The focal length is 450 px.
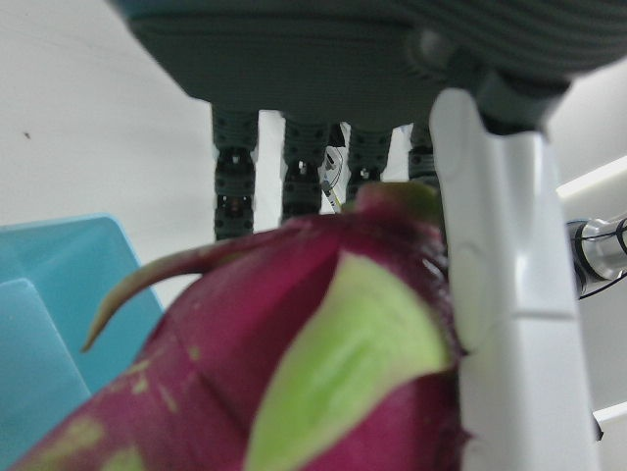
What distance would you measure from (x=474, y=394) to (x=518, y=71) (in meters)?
0.050

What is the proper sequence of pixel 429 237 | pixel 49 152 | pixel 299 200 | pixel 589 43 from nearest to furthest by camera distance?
pixel 589 43 < pixel 429 237 < pixel 299 200 < pixel 49 152

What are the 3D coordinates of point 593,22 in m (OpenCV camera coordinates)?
(0.039, -0.029, 0.063)

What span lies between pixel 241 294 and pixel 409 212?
3.7 cm

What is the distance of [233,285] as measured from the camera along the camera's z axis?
8.5 cm

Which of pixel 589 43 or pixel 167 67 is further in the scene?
pixel 167 67

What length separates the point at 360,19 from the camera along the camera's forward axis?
2.98 inches

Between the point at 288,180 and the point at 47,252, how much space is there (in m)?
0.275

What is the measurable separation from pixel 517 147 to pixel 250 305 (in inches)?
2.06

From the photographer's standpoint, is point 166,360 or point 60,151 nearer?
point 166,360

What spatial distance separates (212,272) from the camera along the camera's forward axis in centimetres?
9.4

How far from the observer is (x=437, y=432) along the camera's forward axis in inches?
3.02

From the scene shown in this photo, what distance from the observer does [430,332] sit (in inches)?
3.08

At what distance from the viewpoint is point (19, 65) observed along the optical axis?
47.9 centimetres

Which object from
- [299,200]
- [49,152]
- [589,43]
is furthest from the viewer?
[49,152]

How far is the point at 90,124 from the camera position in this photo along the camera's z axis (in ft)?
1.766

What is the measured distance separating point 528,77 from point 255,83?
0.052 m

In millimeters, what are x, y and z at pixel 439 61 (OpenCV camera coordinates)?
(22, -30, 79)

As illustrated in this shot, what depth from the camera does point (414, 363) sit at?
75 mm

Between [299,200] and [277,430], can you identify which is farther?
[299,200]

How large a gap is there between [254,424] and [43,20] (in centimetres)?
64.3

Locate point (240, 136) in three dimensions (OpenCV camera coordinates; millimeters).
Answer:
(-27, -35, 163)

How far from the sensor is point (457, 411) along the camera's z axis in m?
0.077
